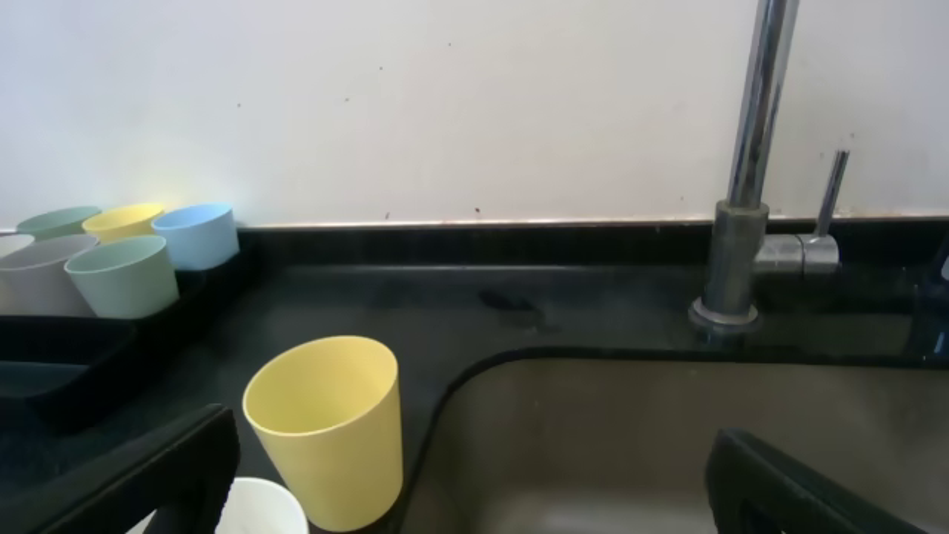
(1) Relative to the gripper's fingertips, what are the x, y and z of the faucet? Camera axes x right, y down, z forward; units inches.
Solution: [7.9, -1.9, 9.9]
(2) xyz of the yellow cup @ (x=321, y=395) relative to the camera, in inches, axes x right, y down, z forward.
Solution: [-3.4, 2.8, 10.8]
